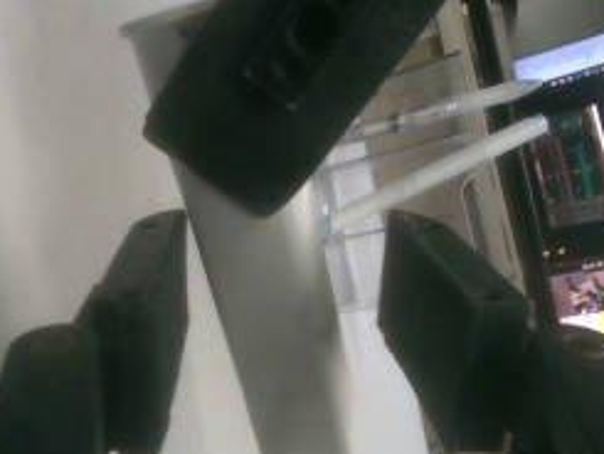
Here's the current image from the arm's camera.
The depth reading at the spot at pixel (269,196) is 75 millimetres.
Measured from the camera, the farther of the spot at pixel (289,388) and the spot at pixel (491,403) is the spot at pixel (289,388).
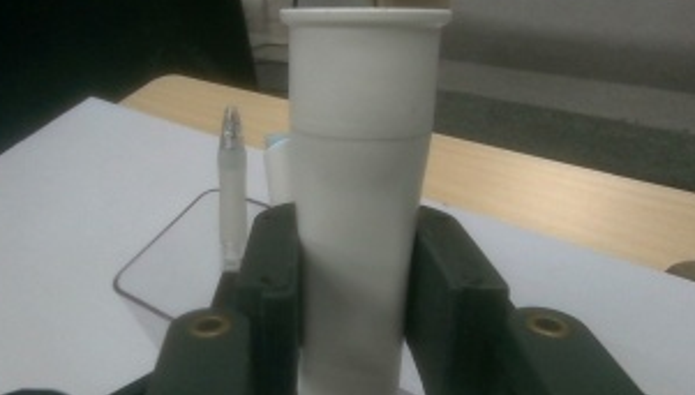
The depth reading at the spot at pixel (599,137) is 1482 millimetres.
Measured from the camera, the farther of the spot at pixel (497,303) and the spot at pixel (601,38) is the spot at pixel (601,38).
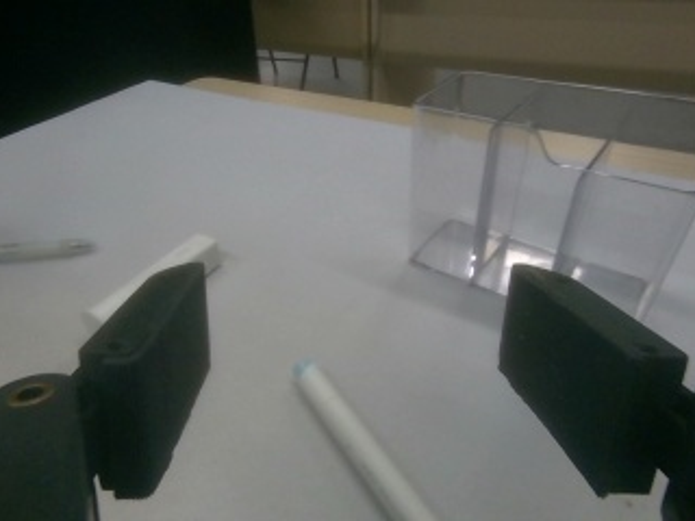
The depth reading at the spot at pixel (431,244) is 288 millimetres.
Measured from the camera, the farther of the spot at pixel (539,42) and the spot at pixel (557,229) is the spot at pixel (539,42).
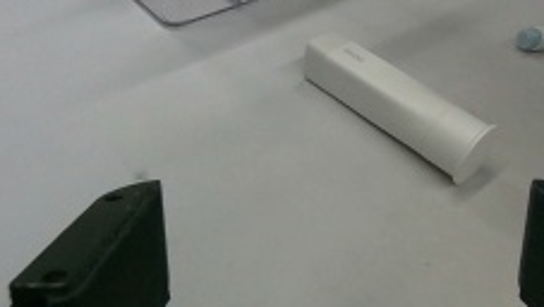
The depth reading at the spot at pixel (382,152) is 216 millimetres.
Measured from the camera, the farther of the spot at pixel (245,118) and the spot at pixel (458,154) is the spot at pixel (245,118).
